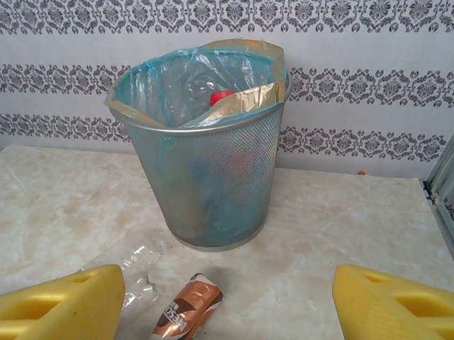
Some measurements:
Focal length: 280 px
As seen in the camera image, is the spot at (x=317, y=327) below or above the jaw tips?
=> Below.
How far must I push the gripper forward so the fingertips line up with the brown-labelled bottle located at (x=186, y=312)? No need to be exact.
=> Roughly 19 cm.
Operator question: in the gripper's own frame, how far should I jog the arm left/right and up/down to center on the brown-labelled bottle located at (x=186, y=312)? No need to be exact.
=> Left: 6 cm, down: 26 cm.
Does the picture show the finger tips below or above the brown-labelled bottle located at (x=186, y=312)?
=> Above.
